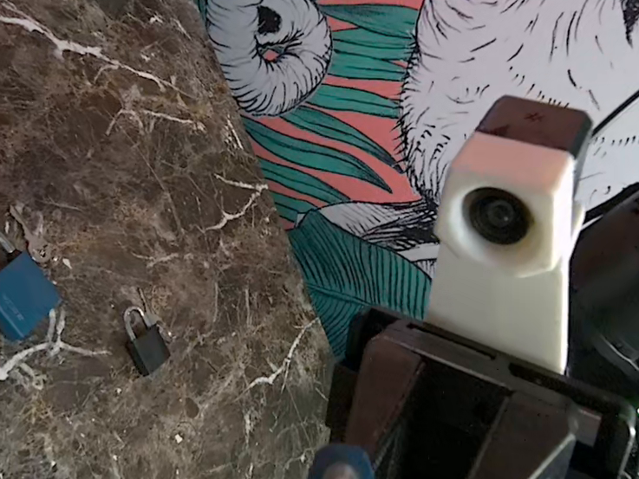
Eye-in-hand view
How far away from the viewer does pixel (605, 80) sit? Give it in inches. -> Roughly 26.4 in.
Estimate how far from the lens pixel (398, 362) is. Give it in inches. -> The camera is 7.7 in from pixel (398, 362).
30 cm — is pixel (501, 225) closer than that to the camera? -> yes
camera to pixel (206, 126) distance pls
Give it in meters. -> About 0.684 m.
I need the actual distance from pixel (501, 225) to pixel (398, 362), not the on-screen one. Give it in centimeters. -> Best guess: 5.7 cm.
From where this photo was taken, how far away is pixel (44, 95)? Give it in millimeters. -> Its depth is about 475 mm.
